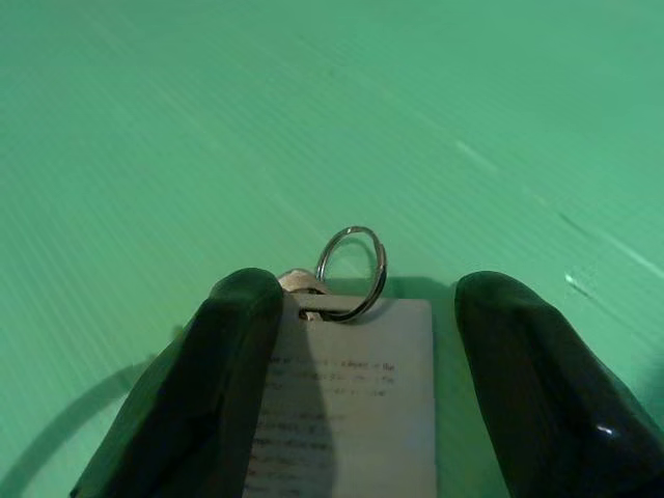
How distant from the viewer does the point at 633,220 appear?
12.2cm

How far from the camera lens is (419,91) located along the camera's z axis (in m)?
0.149

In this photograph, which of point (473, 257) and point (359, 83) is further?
point (359, 83)

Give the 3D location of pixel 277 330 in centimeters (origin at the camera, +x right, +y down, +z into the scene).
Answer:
(-1.4, 2.0, 10.2)

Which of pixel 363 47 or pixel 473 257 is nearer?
pixel 473 257

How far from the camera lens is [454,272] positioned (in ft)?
0.384

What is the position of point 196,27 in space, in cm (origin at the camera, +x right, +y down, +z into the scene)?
(-5.7, -9.2, 17.3)

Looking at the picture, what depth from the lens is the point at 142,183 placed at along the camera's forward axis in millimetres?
141

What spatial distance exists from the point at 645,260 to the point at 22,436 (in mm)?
173

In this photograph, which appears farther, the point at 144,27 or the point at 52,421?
the point at 144,27

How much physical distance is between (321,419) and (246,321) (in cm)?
3.2

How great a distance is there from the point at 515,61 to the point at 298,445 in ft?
0.475

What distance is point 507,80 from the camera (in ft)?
0.484

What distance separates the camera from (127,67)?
0.167 meters

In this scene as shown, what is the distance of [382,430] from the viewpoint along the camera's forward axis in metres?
0.091

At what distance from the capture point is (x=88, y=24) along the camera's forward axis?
181 millimetres

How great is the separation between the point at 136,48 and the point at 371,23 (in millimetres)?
96
